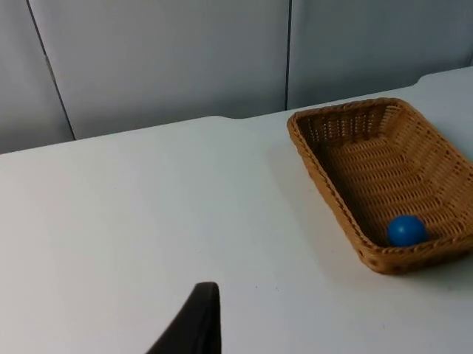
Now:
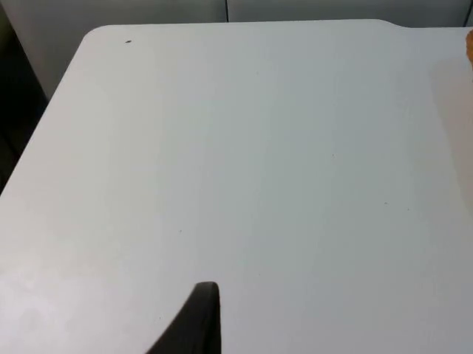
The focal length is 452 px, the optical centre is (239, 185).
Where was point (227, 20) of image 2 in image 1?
[73, 138]
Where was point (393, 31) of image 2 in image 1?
[229, 124]
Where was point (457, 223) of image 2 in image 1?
[321, 290]
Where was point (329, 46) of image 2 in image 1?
[176, 147]
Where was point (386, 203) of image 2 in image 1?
[258, 288]
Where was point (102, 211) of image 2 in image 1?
out of view
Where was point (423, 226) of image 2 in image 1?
[294, 301]
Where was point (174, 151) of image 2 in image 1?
[38, 289]
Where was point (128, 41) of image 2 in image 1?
out of view
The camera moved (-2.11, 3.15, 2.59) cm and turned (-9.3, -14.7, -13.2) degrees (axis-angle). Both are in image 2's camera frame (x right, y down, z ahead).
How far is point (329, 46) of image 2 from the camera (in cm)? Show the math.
Same point in image 1: (176, 147)
Lens distortion: small
Without the rotation = (176, 147) rotated by (9.3, 14.7, 13.2) degrees = (311, 71)
Parallax in y = 71 − 46 = 25 px
Pixels from centre = 71 − 185 = -114 px
Depth = (focal length × move down − pixels from centre × move ahead) ÷ parallax = (452 × 3.15 − (-114) × 2.59) ÷ 25 = (1423.8 − (-295.26)) ÷ 25 = 1719.06 ÷ 25 = 68.8 cm
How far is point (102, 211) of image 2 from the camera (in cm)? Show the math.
Same point in image 1: out of view, so can't triangulate
Estimated depth ≈ 49.0 cm
